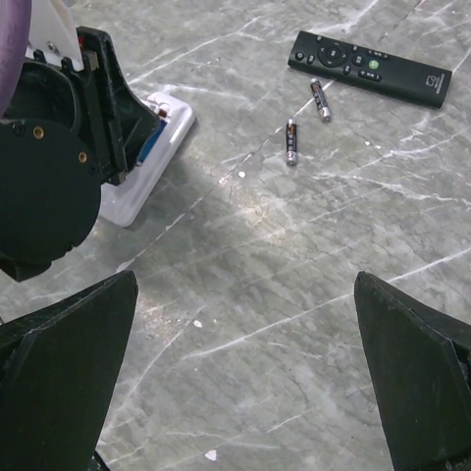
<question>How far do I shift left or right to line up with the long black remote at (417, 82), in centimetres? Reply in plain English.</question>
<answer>The off-center distance of the long black remote from the gripper centerline is 15 cm to the right.</answer>
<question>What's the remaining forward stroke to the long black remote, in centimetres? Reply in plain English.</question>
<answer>Moving straight along its axis, the tool tip reaches the level of the long black remote after 26 cm.</answer>
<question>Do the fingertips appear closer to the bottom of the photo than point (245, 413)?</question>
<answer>No.</answer>
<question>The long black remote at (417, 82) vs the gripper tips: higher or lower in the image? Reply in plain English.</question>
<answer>The long black remote at (417, 82) is higher in the image.</answer>
